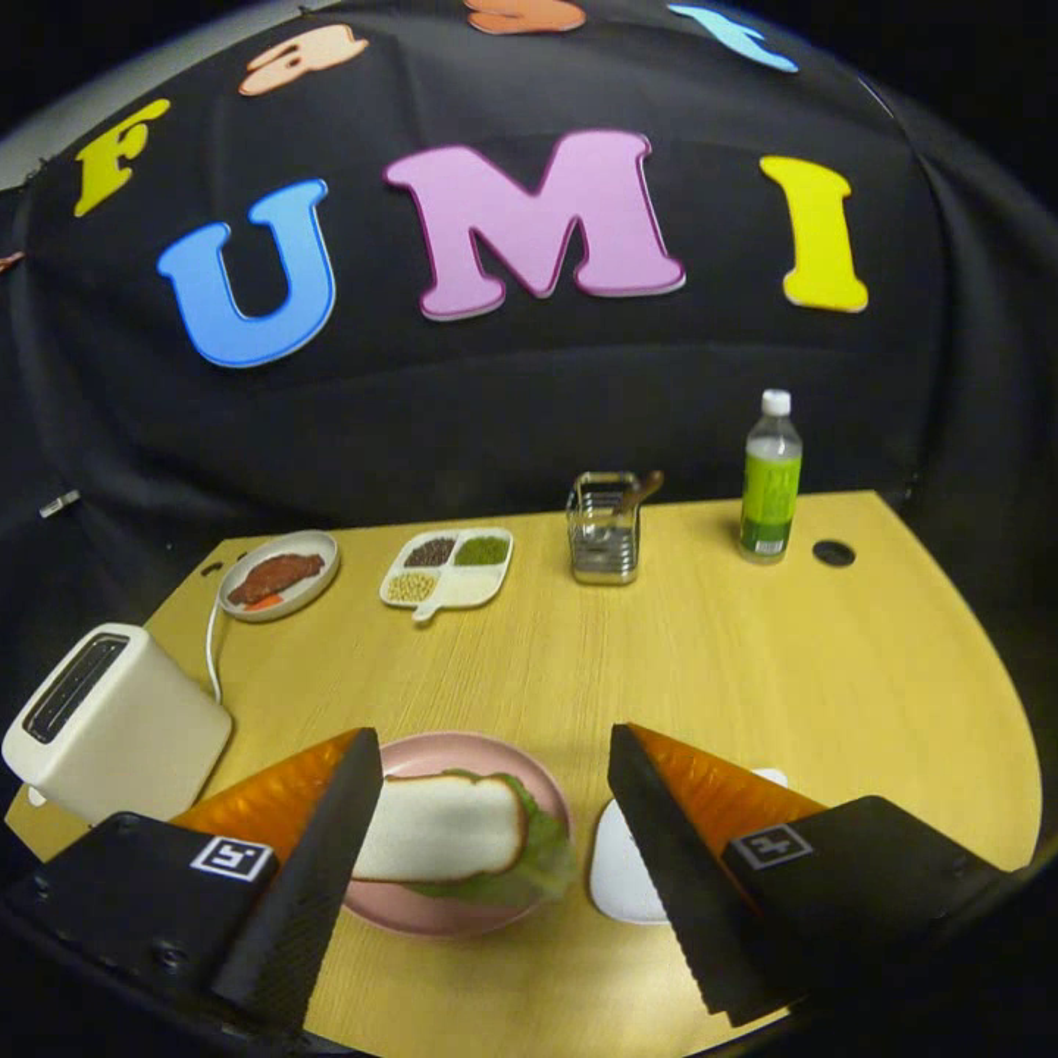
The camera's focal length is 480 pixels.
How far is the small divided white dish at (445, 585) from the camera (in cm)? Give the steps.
Real size ≈ 18.0 cm
Edges: (378, 590), (512, 550)
Size in the image = √((512 - 378)² + (590 - 550)²) = 140 px
Depth = focal length × real size / size in the image = 480 × 18.0 / 140 = 61.7 cm
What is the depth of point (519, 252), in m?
0.50
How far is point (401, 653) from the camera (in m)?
0.51
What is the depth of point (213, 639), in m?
0.59
